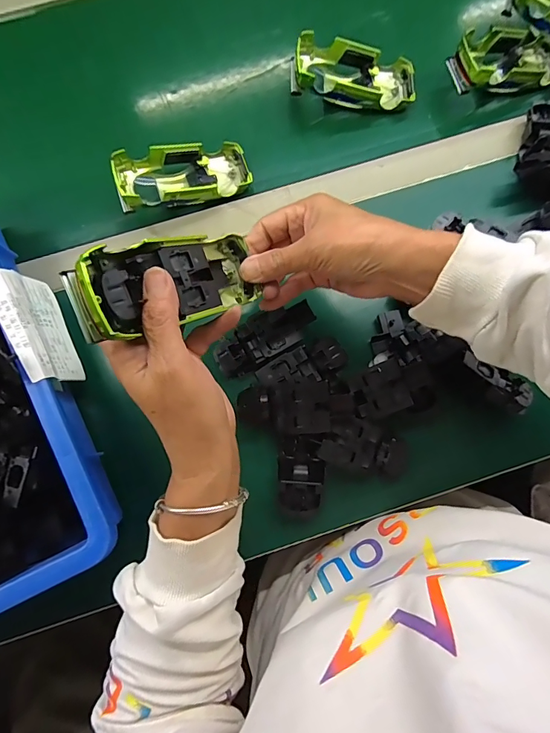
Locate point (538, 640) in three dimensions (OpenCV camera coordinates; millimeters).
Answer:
(121, 126, 178)

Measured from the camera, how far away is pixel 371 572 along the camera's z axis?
313 mm

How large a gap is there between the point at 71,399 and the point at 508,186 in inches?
19.55

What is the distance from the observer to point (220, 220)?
1.324ft

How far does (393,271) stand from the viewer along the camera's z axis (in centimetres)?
26.7

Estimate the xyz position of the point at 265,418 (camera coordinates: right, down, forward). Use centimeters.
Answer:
(-0.9, 4.6, 34.9)

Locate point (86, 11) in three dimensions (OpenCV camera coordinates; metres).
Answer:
(-0.234, -0.441, 0.483)

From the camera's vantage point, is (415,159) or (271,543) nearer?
(271,543)

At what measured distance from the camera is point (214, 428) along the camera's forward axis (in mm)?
237

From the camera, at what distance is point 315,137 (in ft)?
1.48

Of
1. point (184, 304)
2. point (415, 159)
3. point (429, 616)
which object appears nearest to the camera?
point (429, 616)

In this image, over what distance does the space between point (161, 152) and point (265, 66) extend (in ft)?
0.56

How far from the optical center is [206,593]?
25.9 centimetres

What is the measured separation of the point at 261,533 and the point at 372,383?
17.9 centimetres

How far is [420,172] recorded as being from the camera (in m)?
0.41

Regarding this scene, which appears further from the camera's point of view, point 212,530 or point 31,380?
point 31,380

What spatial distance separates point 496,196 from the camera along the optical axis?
16.67 inches

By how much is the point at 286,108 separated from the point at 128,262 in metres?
0.33

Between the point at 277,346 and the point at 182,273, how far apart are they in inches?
5.17

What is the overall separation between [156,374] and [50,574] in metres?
0.17

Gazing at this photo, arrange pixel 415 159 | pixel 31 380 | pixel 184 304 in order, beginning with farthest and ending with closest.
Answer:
1. pixel 415 159
2. pixel 31 380
3. pixel 184 304

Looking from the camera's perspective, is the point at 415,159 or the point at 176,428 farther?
the point at 415,159

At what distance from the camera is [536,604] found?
195 millimetres
